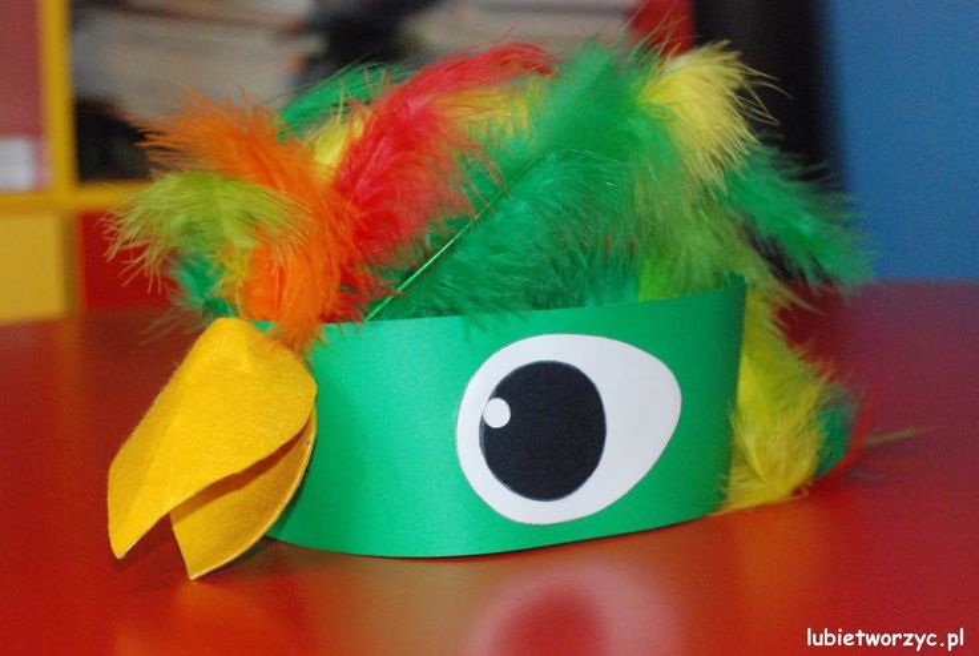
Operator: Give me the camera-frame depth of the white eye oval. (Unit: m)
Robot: roughly 0.705 meters
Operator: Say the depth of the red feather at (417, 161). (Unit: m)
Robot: roughly 0.685 meters
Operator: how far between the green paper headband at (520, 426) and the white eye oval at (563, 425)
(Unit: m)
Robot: roughly 0.016 meters
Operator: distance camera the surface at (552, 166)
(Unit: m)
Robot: roughly 0.693 meters
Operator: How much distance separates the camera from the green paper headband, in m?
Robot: roughly 0.700 meters
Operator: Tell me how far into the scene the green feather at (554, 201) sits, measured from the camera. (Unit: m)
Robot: roughly 0.692 meters
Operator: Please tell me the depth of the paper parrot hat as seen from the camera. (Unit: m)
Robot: roughly 0.693 meters
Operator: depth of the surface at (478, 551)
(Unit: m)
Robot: roughly 0.705 meters
